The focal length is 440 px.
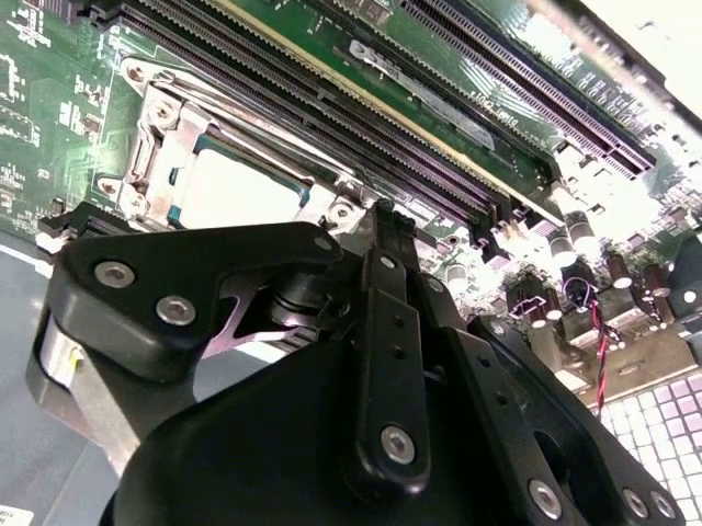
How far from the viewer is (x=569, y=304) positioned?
0.616ft

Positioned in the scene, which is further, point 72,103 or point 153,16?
point 72,103

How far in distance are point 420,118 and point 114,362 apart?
85mm

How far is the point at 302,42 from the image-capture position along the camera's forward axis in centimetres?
9.6

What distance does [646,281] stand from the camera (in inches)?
6.57

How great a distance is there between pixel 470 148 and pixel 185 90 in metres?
0.090

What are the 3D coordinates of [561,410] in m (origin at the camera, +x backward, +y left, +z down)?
(-0.094, -0.046, 0.033)

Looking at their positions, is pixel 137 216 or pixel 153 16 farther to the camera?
pixel 137 216

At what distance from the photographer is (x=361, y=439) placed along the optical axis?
6.0cm

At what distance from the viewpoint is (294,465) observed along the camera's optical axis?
6.0 centimetres

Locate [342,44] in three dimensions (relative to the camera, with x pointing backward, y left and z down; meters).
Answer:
(-0.107, 0.002, -0.054)

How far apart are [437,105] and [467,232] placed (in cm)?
6.6

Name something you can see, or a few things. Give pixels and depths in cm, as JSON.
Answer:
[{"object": "cpu", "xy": [236, 196], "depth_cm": 15.9}]

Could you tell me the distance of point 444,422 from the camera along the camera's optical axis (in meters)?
0.080

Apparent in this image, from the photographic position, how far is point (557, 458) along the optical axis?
0.293ft

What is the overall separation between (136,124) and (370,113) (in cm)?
8.3

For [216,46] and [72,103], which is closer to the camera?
[216,46]

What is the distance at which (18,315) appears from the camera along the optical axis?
0.191 metres
